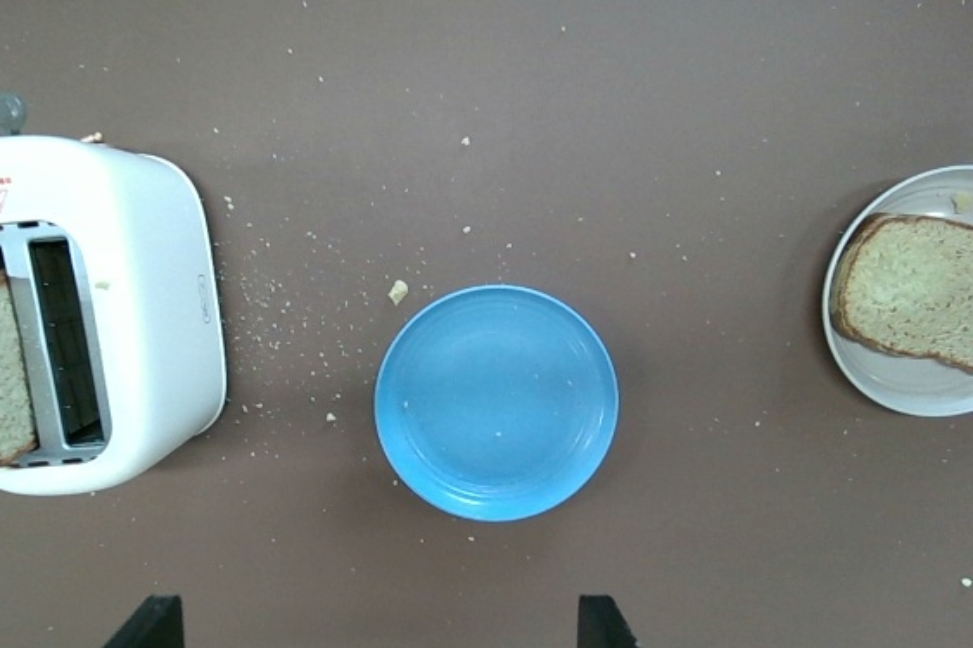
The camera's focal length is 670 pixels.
With the picture turned half a revolution, where would the toaster lie relative to the gripper, left or right?
Right.

Which way does the toaster travel if it's shoved inward, toward the photo's middle, right or left?
Right.

